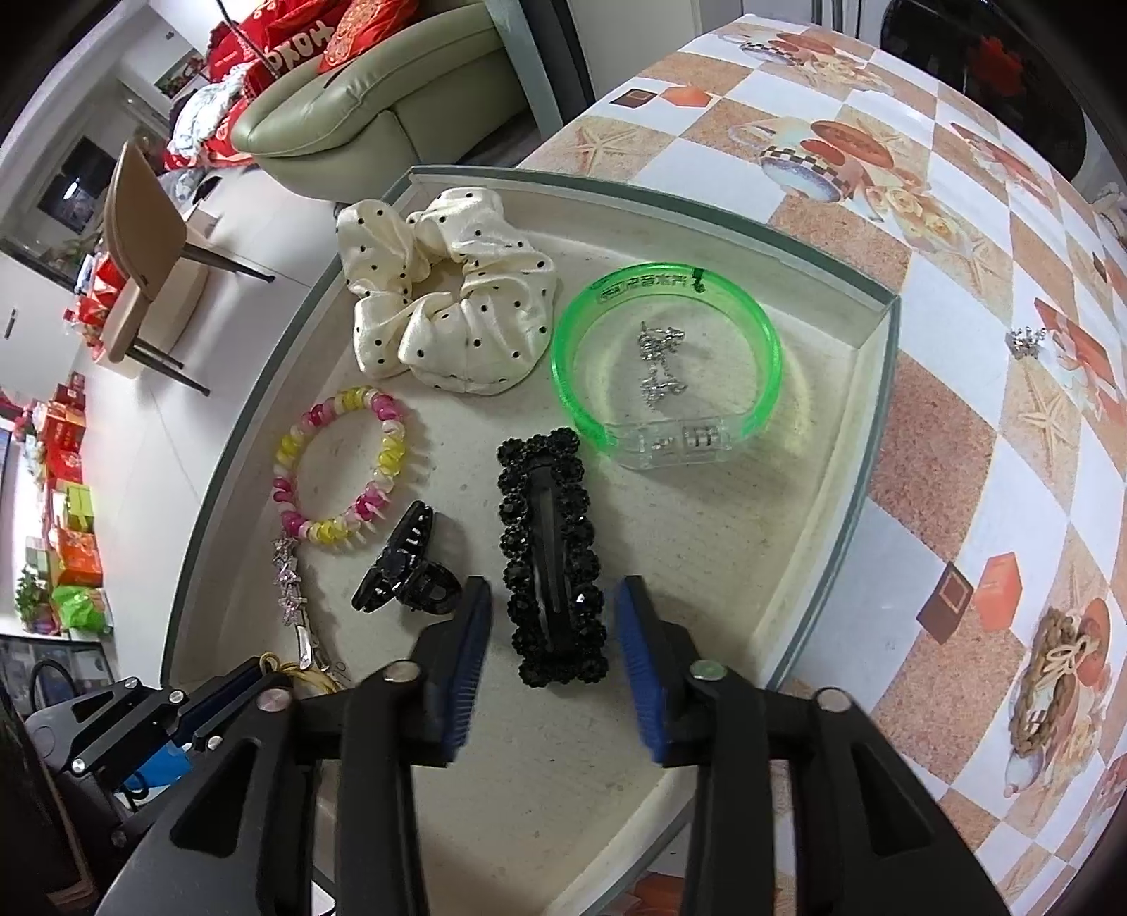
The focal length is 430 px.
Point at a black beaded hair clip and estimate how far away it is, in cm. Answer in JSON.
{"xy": [549, 552], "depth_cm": 12.9}
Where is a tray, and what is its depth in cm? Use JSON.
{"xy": [553, 802], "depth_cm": 11.9}
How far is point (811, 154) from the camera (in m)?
0.149
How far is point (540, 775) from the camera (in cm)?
12.2
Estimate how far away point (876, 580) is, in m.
0.113
